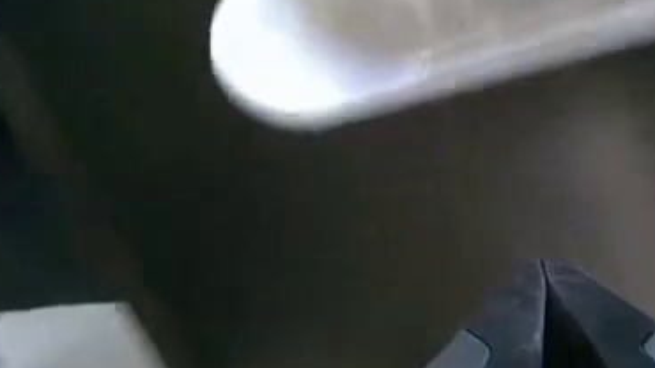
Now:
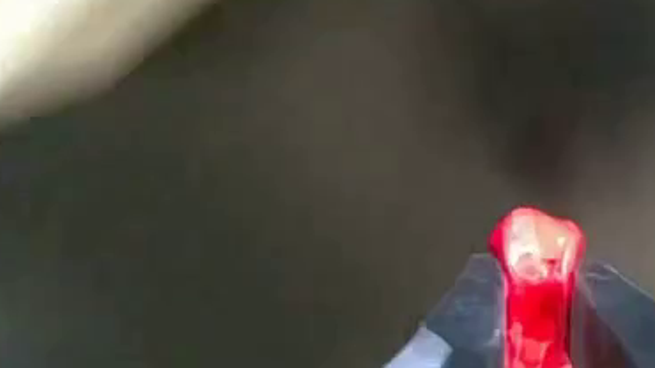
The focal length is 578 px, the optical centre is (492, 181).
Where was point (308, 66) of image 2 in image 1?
[564, 67]
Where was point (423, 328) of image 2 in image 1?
on the gripper
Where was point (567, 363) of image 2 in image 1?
moved
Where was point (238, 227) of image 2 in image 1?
[456, 165]
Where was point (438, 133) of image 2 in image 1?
[639, 140]
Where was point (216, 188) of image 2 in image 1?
[452, 132]
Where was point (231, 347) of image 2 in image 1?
[409, 253]
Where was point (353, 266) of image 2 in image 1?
[535, 216]
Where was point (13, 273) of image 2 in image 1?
[246, 151]
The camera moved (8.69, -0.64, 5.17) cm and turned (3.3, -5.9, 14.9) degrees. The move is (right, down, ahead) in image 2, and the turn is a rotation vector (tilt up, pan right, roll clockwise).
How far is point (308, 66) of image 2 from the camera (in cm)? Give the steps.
Match in image 1: (564, 67)
Lens distortion: small
Corrected for the turn = (564, 67) rotated by (-3.3, 5.9, -14.9) degrees = (596, 77)
Shift in x = 596 - 308 = 288 px
Pixels from centre = 596 - 492 = 104 px
Depth = (focal length · move right - pixels from centre · move ahead) / shift = (578 · 8.69 - 104 · 5.17) / 288 = (5022.82 - 537.68) / 288 = 4485.14 / 288 = 15.6 cm
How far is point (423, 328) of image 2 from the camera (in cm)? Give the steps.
Match in image 1: it moves with the camera, so can't triangulate
Depth by eye ≈ 7.4 cm
